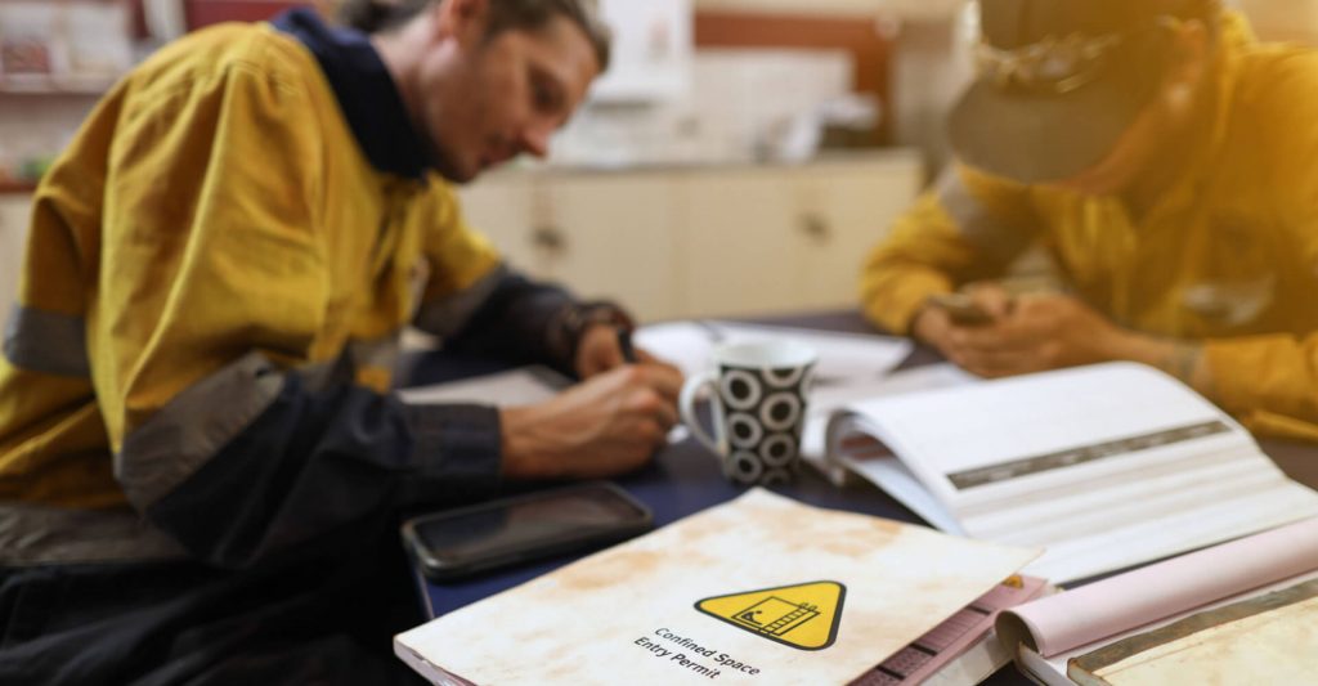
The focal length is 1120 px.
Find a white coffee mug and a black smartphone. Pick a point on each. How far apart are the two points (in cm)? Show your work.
White coffee mug: at (754, 407), depth ≈ 73.1 cm
Black smartphone: at (524, 528), depth ≈ 67.9 cm
Gap across the image ≈ 16.0 cm
Depth gap = 73.1 - 67.9 = 5.2 cm
Distance = √(gap across the image² + depth gap²) = √(16.0² + 5.2²) = 16.8 cm
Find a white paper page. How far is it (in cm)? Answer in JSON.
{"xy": [1038, 415], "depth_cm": 72.5}
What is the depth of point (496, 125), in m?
1.01
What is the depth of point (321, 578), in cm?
79.9
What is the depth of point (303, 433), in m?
0.73
